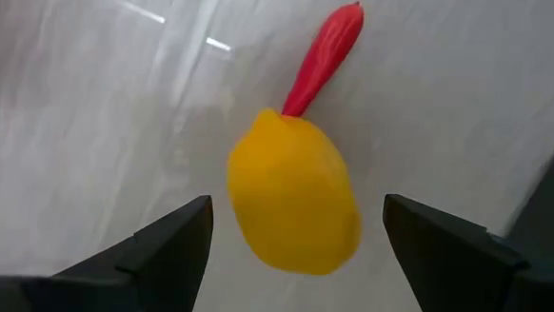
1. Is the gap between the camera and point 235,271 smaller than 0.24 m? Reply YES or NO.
YES.
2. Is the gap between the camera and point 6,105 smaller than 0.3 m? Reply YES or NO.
YES.
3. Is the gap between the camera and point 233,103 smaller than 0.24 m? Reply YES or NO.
YES.
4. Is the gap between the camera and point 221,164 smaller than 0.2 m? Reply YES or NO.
YES.
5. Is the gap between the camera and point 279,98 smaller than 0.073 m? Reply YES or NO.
NO.
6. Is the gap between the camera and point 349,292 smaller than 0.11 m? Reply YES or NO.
NO.
